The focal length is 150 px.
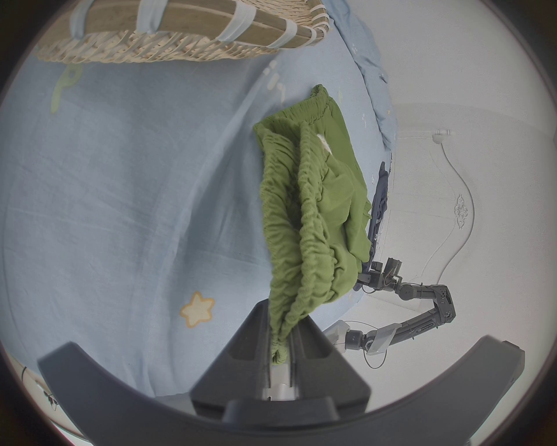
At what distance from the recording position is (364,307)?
770 millimetres

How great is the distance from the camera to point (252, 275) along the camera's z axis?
0.157 meters

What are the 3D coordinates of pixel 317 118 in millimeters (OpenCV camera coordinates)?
(53, -143, 176)

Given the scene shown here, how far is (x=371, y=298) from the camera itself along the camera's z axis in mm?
845

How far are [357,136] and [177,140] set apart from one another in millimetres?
420

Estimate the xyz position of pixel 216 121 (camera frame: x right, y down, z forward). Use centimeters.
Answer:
(-4.8, -7.9, 9.9)

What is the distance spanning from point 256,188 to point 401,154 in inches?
54.45

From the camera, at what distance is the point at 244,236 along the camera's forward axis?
0.465 ft

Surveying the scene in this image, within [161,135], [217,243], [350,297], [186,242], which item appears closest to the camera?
[161,135]

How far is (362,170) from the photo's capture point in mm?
401

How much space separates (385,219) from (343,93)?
0.942m

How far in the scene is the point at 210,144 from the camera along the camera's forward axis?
0.101 m

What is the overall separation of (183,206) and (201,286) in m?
0.069

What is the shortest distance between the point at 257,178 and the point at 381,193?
0.763 metres

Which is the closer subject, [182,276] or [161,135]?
[161,135]

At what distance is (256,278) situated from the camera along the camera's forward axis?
0.161 meters

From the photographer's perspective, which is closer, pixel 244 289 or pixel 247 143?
pixel 247 143

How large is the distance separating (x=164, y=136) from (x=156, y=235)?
0.218ft

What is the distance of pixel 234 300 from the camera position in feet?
0.467

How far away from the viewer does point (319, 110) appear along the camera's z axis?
0.566ft

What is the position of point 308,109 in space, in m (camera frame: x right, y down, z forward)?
(0.038, -0.142, 0.160)

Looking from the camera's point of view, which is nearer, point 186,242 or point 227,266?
point 186,242

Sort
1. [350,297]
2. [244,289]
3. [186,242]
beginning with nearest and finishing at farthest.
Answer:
[186,242] → [244,289] → [350,297]
